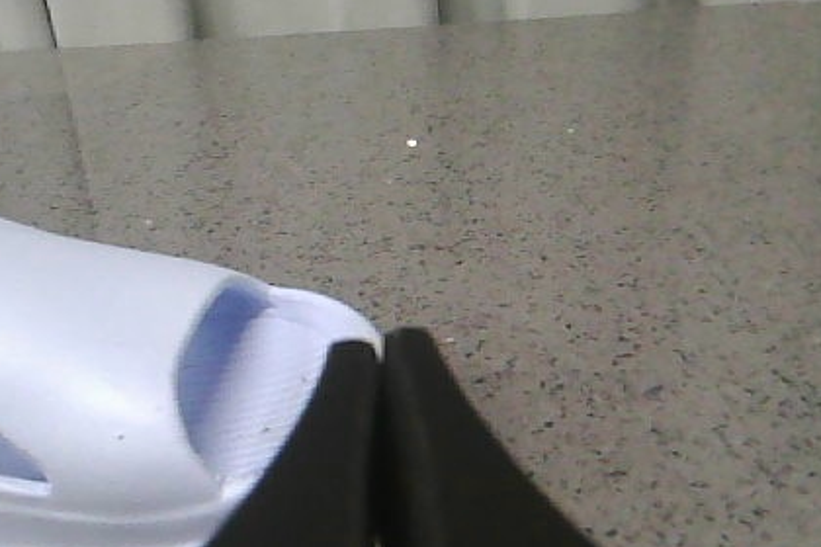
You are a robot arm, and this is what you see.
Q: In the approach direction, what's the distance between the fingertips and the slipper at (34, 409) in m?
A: 0.078
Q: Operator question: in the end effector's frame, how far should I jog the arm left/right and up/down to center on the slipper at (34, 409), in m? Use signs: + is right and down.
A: (-0.075, 0.056)
